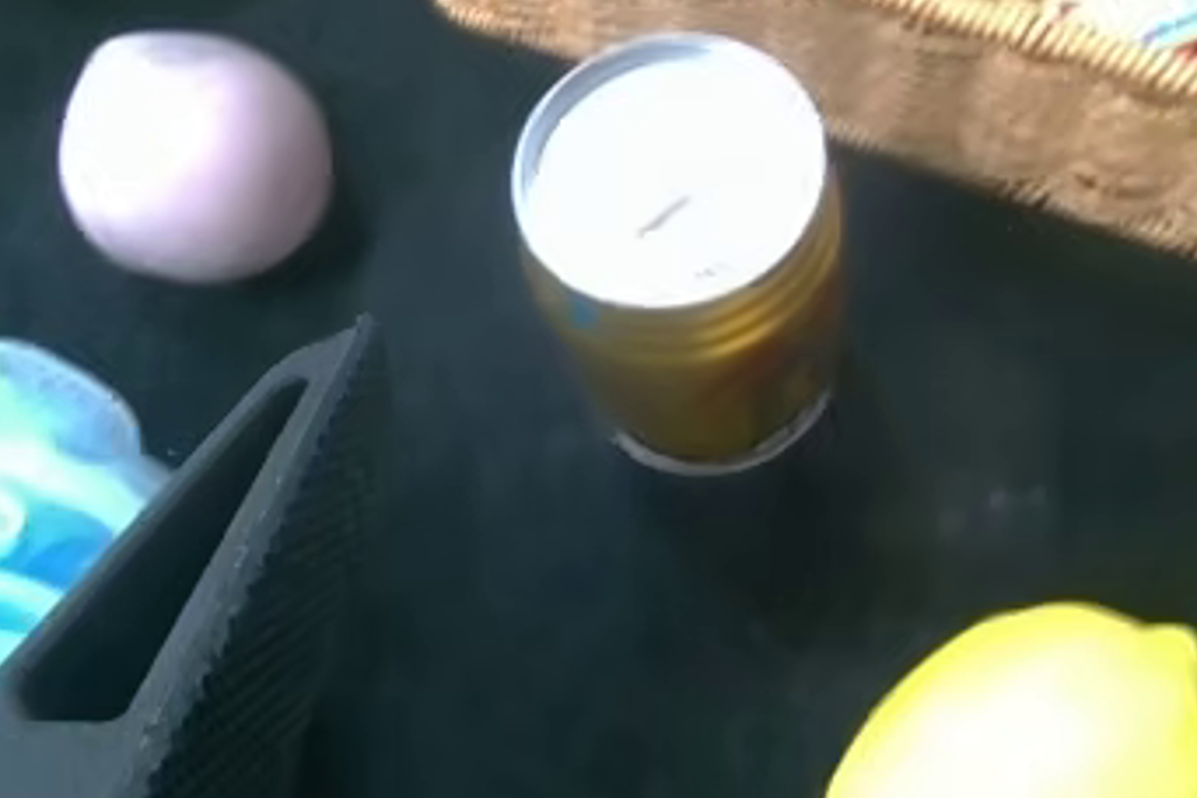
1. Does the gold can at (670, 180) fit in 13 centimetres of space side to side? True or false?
True.
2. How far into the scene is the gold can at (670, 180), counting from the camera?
It's about 21.5 centimetres away.
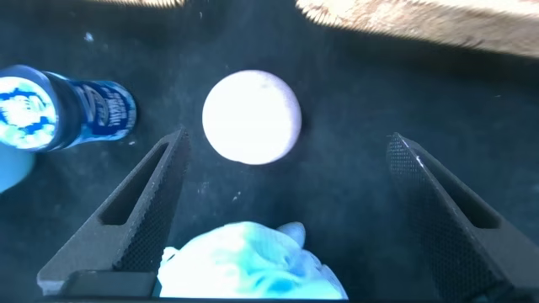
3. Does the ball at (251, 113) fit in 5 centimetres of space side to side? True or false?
False.
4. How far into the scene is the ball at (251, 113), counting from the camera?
It's about 17.3 centimetres away.
